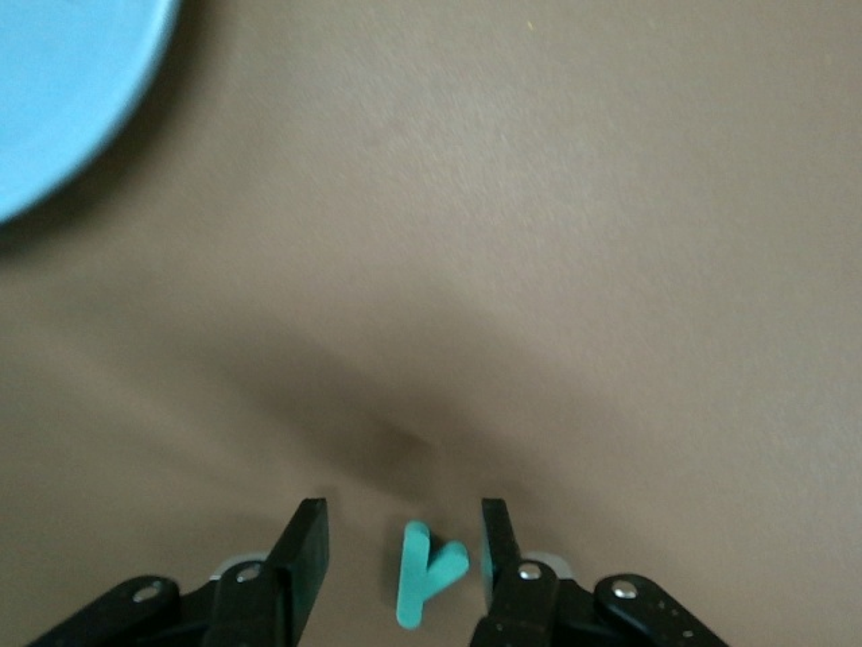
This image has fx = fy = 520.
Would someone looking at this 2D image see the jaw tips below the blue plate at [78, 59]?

Yes.

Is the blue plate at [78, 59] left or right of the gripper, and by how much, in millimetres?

Left 95 mm.

